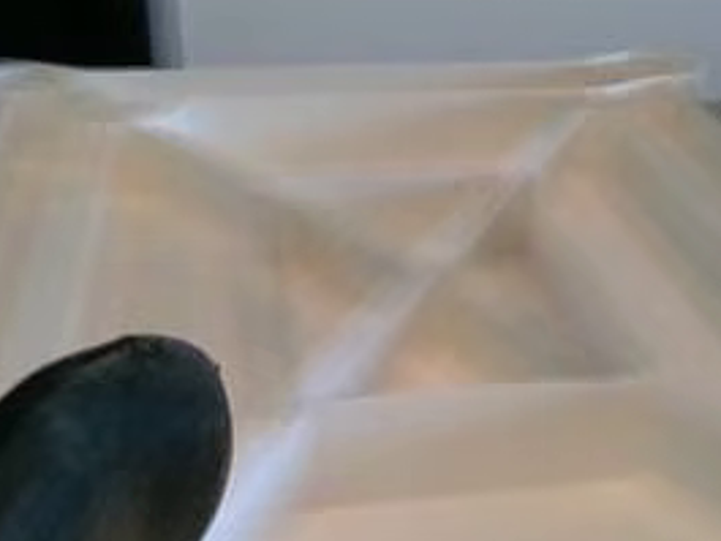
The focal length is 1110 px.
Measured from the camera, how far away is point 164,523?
0.283ft

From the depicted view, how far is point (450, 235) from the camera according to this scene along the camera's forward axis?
0.42 metres

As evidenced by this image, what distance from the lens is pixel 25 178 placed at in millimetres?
468

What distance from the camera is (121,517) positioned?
7.7 cm

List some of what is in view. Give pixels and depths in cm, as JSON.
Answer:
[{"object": "ribbed underside", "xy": [510, 507], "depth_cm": 29.8}]

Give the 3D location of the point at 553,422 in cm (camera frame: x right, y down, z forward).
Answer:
(5.7, 4.5, 31.8)

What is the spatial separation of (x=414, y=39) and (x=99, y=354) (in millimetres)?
636

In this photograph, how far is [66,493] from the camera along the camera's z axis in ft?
0.24

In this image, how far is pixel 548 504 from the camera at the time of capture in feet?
0.98

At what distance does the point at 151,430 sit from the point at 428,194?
0.37m

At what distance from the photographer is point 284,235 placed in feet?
1.41

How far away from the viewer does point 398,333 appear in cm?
35.4

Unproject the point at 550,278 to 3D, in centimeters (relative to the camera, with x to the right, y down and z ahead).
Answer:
(7.0, 0.3, 40.0)
